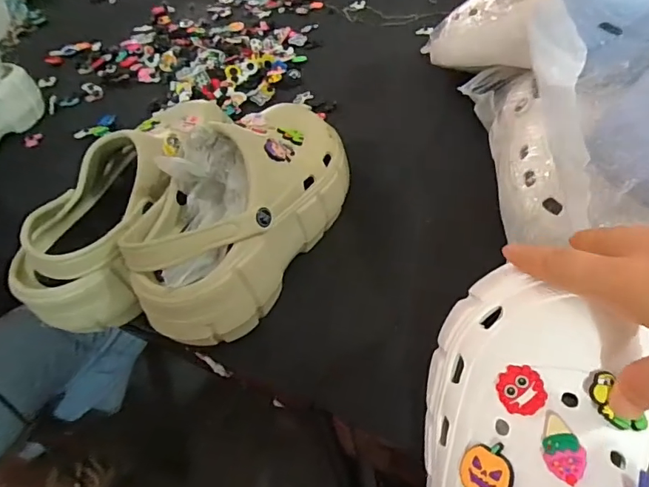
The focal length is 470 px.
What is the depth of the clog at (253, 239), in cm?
42.0
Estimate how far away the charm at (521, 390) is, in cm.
24.0
